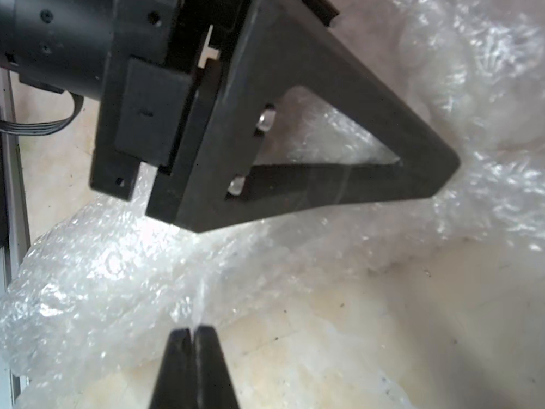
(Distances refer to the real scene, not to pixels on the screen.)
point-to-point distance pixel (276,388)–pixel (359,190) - 0.100 metres.
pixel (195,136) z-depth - 0.093 metres.
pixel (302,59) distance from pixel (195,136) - 0.032 metres.
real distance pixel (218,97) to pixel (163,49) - 0.018 metres.
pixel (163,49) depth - 0.079 metres.
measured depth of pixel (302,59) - 0.088 metres.
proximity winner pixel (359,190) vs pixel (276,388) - Pixel (359,190).
